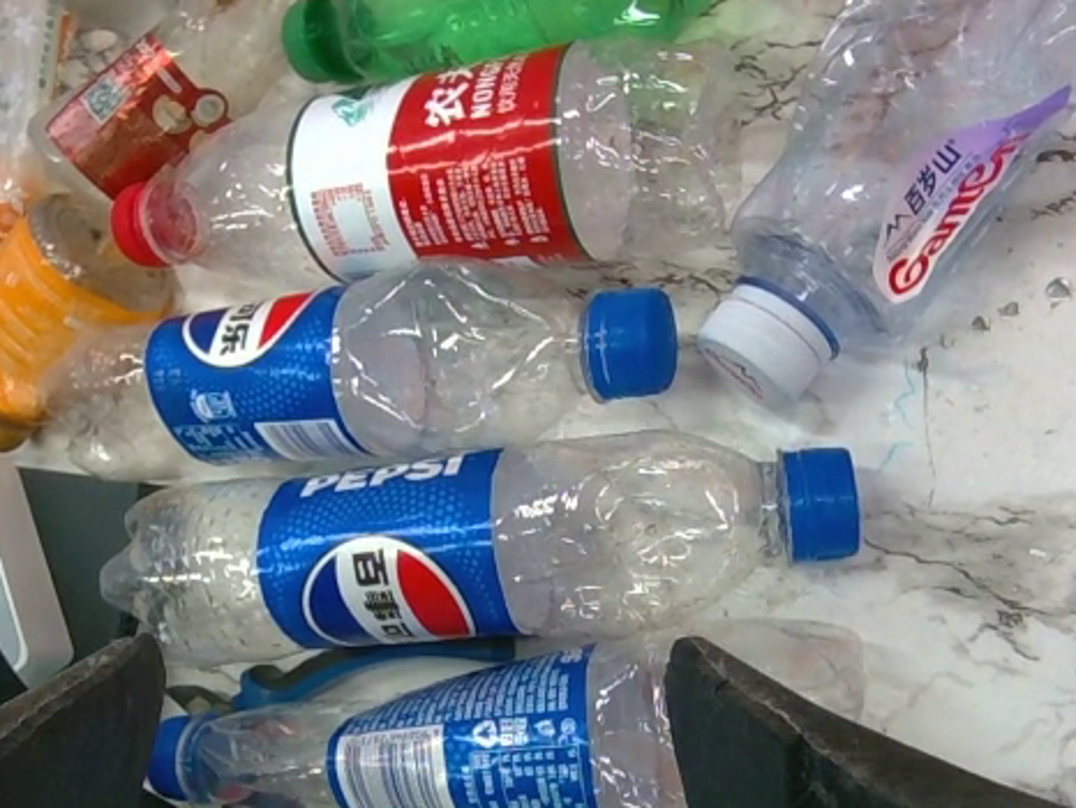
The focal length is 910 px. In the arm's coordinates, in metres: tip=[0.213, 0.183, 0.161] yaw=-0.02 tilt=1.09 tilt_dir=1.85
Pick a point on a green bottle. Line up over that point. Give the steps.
Green bottle: pixel (354, 31)
Spot straight below the gripper: (615, 658)
Error right in the picture: about -0.083 m
Error up in the picture: about 0.211 m
Picture right, in the arm's axes = (cos(yaw), sin(yaw)) = (cos(-0.02), sin(-0.02)) = (1.000, -0.020)
Picture up, in the arm's axes = (-sin(yaw), cos(yaw)) = (0.020, 1.000)
Move = error right * picture right + error up * picture up = -0.083 * (1.000, -0.020) + 0.211 * (0.020, 1.000) = (-0.079, 0.213) m
New position = tip + move = (0.213, 0.183) + (-0.079, 0.213) = (0.134, 0.396) m
Distance to move = sqrt((-0.079)^2 + 0.213^2) = 0.227 m
Lined up to begin with (within 0.02 m)? 0.227 >= 0.02, so no
